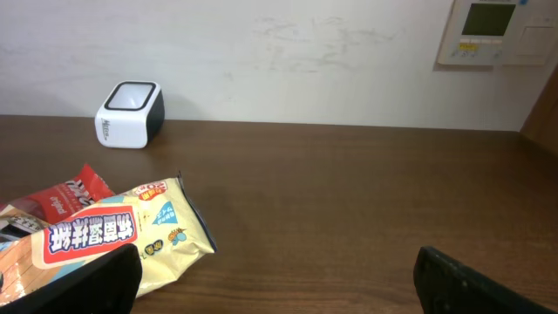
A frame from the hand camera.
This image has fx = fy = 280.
The yellow chip bag at (148, 217) on the left side of the tool? Reply YES or NO. -> YES
How far would my fingertips travel in a straight line to get to the red bag at (53, 204), in meters? Number only. -> 0.331
Along the approach direction, how far must the gripper still advance to reach the yellow chip bag at (148, 217), in meters? Number only. -> 0.165
